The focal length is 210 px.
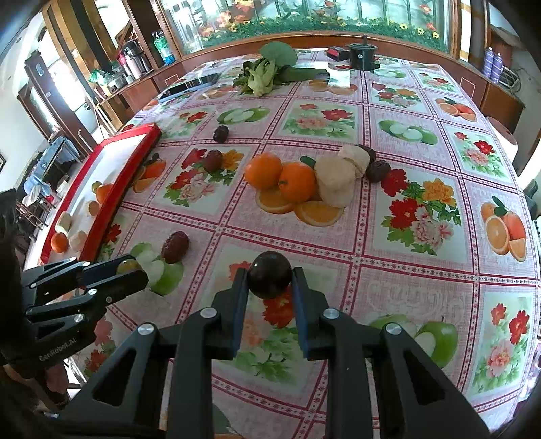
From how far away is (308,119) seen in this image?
250 mm

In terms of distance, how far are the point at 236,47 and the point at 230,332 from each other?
1.404 m

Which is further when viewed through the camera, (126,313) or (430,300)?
(126,313)

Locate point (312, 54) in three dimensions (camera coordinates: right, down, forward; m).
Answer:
(0.117, -0.448, 0.412)

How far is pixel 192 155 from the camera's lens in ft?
0.856

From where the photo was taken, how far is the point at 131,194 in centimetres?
25.3

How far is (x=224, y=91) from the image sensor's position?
0.369 metres

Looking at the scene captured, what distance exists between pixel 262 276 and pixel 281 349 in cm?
6.2

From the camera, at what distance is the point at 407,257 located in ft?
0.453

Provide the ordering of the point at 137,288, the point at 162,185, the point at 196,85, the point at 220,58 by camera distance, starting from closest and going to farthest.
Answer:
1. the point at 137,288
2. the point at 162,185
3. the point at 196,85
4. the point at 220,58

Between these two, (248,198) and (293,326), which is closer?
(293,326)

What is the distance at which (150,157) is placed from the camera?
29.2cm

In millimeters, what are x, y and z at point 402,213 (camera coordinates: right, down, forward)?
(120, -8, 158)

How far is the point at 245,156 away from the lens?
23.4cm

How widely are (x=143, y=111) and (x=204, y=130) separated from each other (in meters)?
0.321

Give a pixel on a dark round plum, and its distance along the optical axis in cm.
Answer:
(269,274), 11.1 cm

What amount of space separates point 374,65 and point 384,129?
25.7 cm

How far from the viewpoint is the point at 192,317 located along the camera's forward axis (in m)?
0.073
